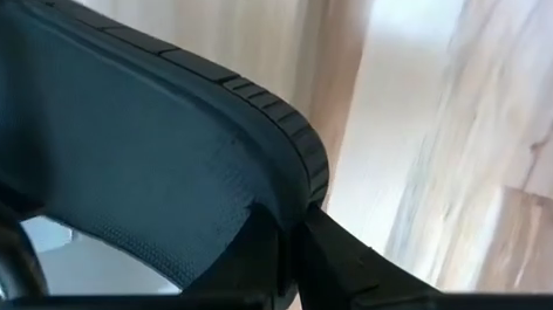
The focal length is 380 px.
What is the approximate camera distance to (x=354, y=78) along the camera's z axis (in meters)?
0.233

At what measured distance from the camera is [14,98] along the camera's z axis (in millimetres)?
147

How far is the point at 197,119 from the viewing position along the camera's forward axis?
118 millimetres

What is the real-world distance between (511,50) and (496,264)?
0.396 feet

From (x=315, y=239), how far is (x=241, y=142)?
3.9cm

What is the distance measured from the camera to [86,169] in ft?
0.499

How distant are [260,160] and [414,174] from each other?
0.157 m

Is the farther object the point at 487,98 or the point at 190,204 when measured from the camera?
the point at 487,98

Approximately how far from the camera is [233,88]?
11.3 centimetres

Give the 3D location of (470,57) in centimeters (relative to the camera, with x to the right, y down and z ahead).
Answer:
(10.0, -5.0, 20.2)

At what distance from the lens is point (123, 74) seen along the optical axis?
0.407ft

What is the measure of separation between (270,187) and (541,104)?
6.45 inches

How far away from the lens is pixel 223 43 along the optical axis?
218mm

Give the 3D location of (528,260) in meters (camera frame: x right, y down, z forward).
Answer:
(0.140, 0.059, 0.217)

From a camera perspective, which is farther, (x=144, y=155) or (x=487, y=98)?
(x=487, y=98)

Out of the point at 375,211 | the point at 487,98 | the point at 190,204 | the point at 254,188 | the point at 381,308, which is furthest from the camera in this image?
the point at 375,211

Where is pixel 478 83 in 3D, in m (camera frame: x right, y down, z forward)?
(0.105, -0.037, 0.203)

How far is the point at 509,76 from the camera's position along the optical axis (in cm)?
19.6

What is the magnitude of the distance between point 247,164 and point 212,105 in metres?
0.020

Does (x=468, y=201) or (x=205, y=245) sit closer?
(x=205, y=245)

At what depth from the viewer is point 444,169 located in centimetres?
22.4

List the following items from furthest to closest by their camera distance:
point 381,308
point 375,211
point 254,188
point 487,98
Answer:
point 375,211 > point 487,98 > point 254,188 > point 381,308
